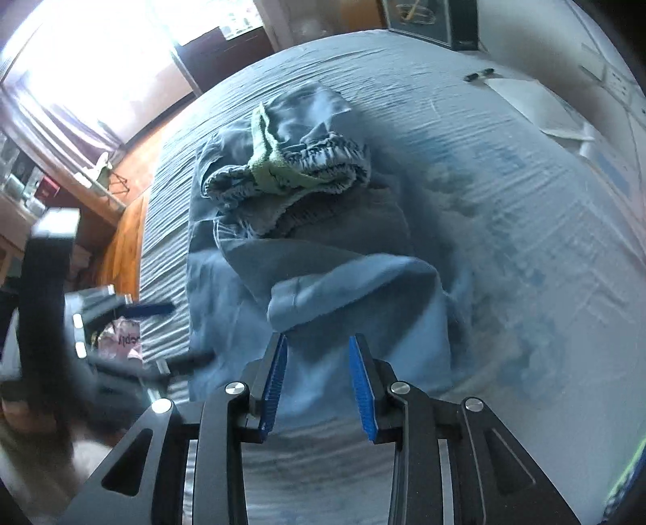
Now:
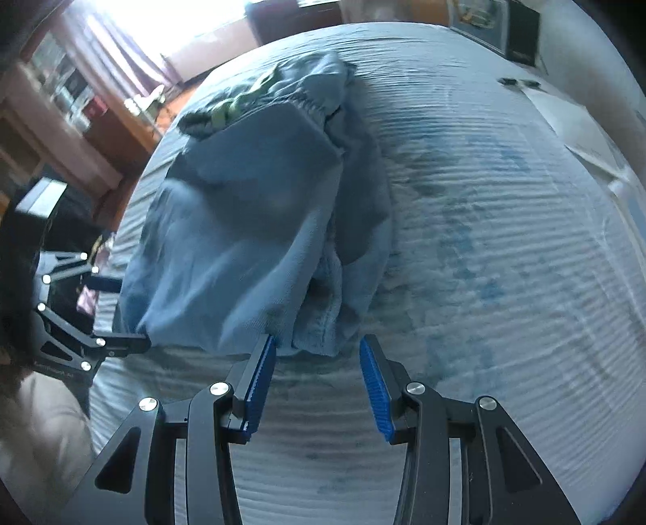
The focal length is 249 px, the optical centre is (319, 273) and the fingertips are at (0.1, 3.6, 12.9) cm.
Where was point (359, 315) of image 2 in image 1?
[468, 331]
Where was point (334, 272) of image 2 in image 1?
[452, 305]
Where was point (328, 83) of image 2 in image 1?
[348, 122]
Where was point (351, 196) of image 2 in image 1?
[417, 233]
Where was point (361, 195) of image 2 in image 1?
[426, 230]
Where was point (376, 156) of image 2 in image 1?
[417, 189]
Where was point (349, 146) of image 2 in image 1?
[389, 184]
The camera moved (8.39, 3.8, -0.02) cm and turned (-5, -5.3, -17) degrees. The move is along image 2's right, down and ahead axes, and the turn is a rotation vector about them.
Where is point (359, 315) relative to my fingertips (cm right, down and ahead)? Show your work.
Match in image 1: (468, 331)
Lens distortion: too large to triangulate
Depth ≈ 14.9 cm
Right of the camera = (x − centre x) × depth / focal length = (359 − 319) × 14.9 / 249 = 2.4 cm
Down from the camera = (y − centre y) × depth / focal length = (315 − 273) × 14.9 / 249 = 2.5 cm
From the fingertips = (right, down, depth) − fingertips = (2.4, 2.5, 14.9) − (0.1, 3.6, 12.9) = (2.3, -1.1, 2.0) cm
Between the fingers? no
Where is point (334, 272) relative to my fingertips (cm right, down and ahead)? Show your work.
Match in image 1: (452, 305)
Lens distortion: too large to triangulate
Depth ≈ 14.5 cm
Right of the camera = (x − centre x) × depth / focal length = (334 − 319) × 14.5 / 249 = 0.9 cm
Down from the camera = (y − centre y) × depth / focal length = (272 − 273) × 14.5 / 249 = -0.1 cm
From the fingertips = (right, down, depth) − fingertips = (0.9, -0.1, 14.5) − (0.1, 3.6, 12.9) = (0.8, -3.7, 1.6) cm
Between the fingers? no
